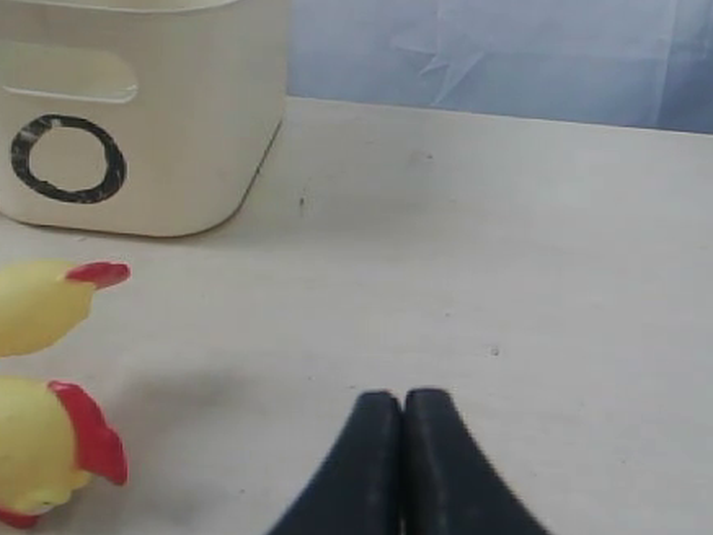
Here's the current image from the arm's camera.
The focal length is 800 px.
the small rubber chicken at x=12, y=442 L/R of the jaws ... Left
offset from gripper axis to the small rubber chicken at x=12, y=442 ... 0.140 meters to the left and 0.102 meters down
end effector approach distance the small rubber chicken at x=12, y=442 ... 0.150 meters
